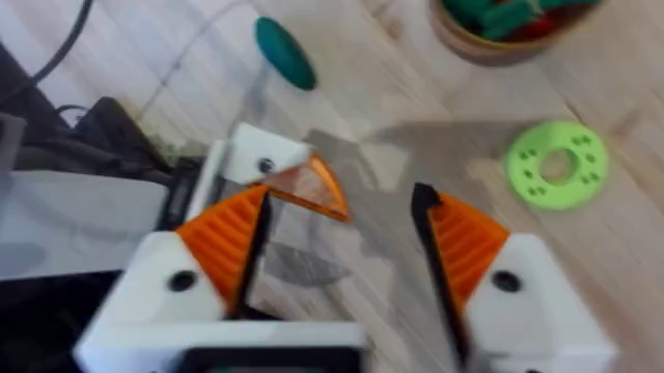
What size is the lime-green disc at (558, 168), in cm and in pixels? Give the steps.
Actual span ≈ 8.8 cm
Opposite edges: (540, 124), (575, 206)
Apparent span = √((575 - 540)² + (206 - 124)²) = 89 px
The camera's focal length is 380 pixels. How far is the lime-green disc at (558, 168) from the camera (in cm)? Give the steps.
Distance = focal length × actual span / apparent span = 380 × 8.8 / 89 = 37.6 cm
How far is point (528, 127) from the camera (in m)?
0.387
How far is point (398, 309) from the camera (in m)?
0.437
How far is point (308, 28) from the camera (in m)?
0.411
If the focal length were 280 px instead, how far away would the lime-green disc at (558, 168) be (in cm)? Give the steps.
Distance = focal length × actual span / apparent span = 280 × 8.8 / 89 = 27.7 cm
